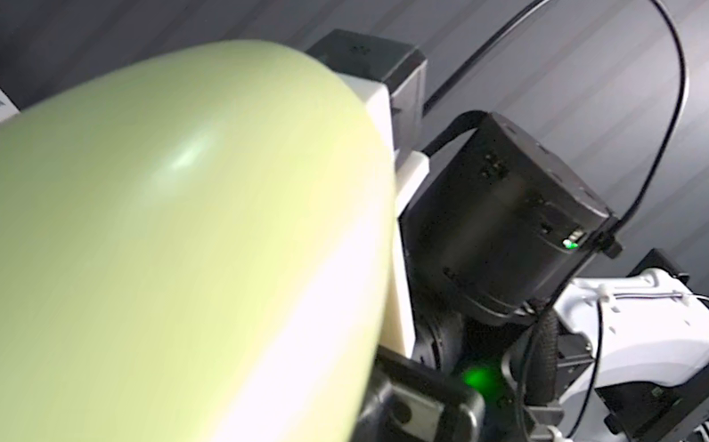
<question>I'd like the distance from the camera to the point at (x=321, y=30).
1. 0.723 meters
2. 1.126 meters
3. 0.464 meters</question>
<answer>1</answer>
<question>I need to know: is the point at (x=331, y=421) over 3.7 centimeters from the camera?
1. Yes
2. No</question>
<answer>1</answer>
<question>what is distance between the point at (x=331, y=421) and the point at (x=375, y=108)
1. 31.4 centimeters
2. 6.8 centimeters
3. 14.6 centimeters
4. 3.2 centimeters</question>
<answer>2</answer>
